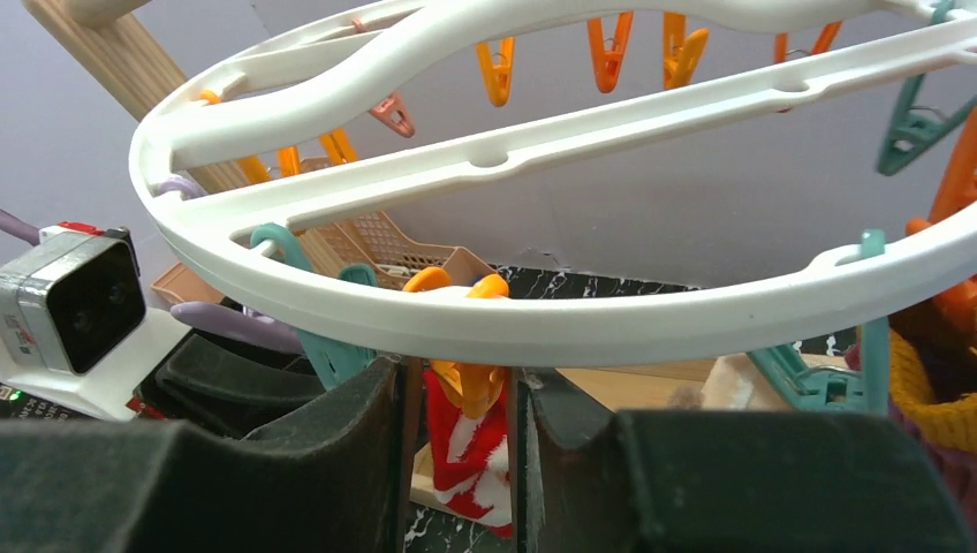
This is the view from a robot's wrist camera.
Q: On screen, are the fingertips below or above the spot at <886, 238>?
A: Below
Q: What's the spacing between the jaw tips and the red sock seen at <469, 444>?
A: Approximately 2.2 in
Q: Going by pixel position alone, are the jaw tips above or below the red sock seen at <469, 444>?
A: Above
